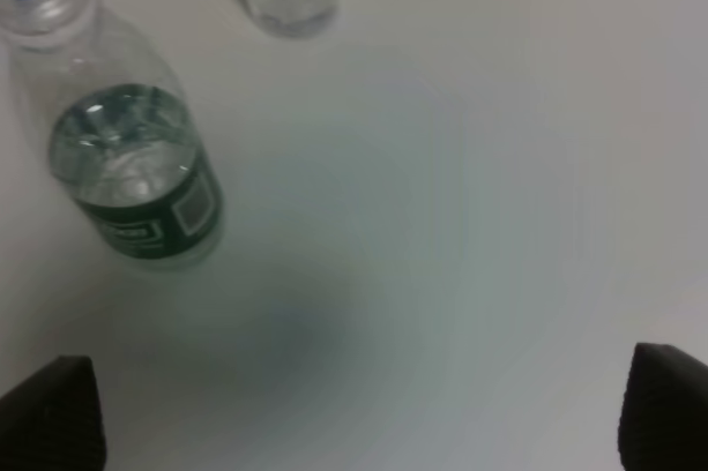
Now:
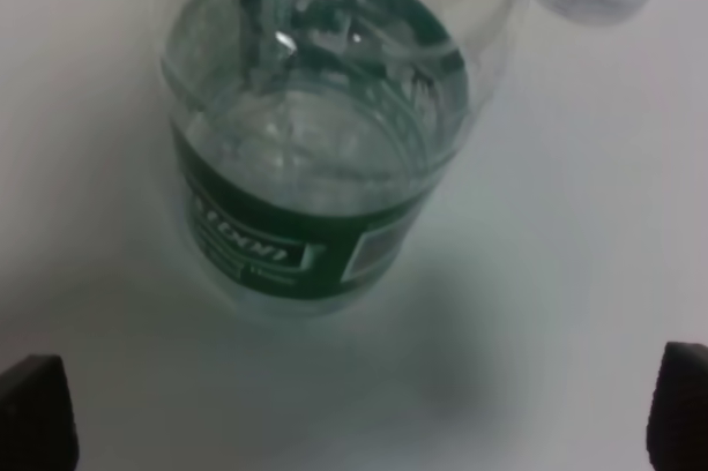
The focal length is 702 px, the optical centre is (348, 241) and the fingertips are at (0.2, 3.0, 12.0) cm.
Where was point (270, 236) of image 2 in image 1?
[131, 224]
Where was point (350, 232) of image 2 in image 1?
[166, 206]
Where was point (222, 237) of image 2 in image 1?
[115, 235]
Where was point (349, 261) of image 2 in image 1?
[179, 222]
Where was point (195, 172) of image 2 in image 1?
[93, 212]
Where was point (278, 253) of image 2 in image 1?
[142, 231]
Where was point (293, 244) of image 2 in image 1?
[144, 224]
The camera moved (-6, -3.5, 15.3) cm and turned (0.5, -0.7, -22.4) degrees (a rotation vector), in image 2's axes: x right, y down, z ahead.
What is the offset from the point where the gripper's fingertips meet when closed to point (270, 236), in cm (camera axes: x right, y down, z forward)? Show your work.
Same point in image 1: (131, 224)
Lens distortion: small
Corrected for the turn = (131, 224) rotated by (-0.5, 0.7, 22.4) degrees = (162, 151)
Parallax in x = 162 − 270 = -108 px
Pixels from centre = 162 − 348 = -186 px
Depth = (focal length × move right − pixels from centre × move ahead) ÷ parallax = (702 × (-6) − (-186) × 15.3) ÷ (-108) = (-4212 − (-2845.8)) ÷ (-108) = -1366.2 ÷ (-108) = 12.7 cm
Right of the camera = (x − centre x) × depth ÷ focal length = (270 − 348) × 12.7 ÷ 702 = -1.4 cm
Down from the camera = (y − centre y) × depth ÷ focal length = (236 − 241) × 12.7 ÷ 702 = -0.1 cm
From the fingertips = (right, down, depth) − fingertips = (-1.4, -0.1, 12.7) − (0.2, 3.0, 12.0) = (-1.6, -3.1, 0.7) cm
Is that point where the fingertips would close? no
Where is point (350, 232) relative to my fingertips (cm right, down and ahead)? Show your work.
Same point in image 1: (166, 206)
Lens distortion: small
Corrected for the turn = (166, 206) rotated by (-0.5, 0.7, 22.4) degrees = (201, 147)
Parallax in x = 201 − 350 = -149 px
Pixels from centre = 201 − 348 = -147 px
Depth = (focal length × move right − pixels from centre × move ahead) ÷ parallax = (702 × (-6) − (-147) × 15.3) ÷ (-149) = (-4212 − (-2249.1)) ÷ (-149) = -1962.9 ÷ (-149) = 13.2 cm
Right of the camera = (x − centre x) × depth ÷ focal length = (350 − 348) × 13.2 ÷ 702 = 0.0 cm
Down from the camera = (y − centre y) × depth ÷ focal length = (232 − 241) × 13.2 ÷ 702 = -0.2 cm
From the fingertips = (right, down, depth) − fingertips = (0.0, -0.2, 13.2) − (0.2, 3.0, 12.0) = (-0.2, -3.2, 1.2) cm
Is that point where the fingertips would close? no
